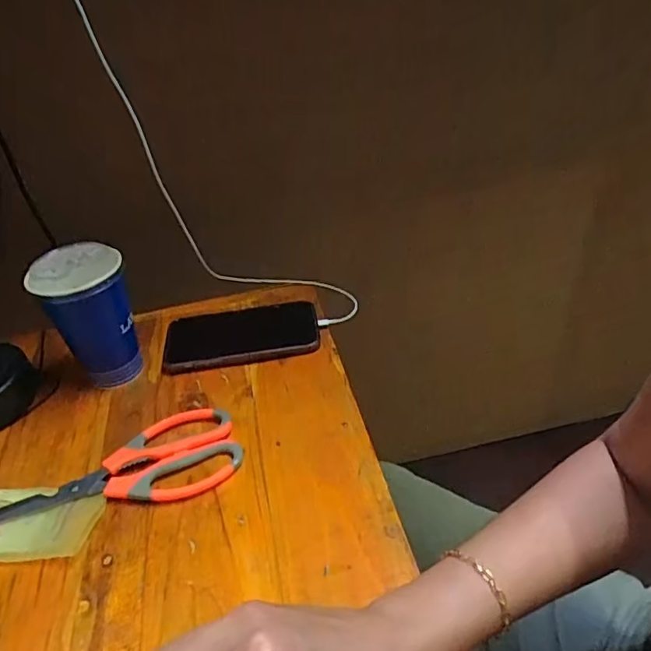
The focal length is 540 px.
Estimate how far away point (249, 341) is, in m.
0.545
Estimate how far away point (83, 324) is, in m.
0.458
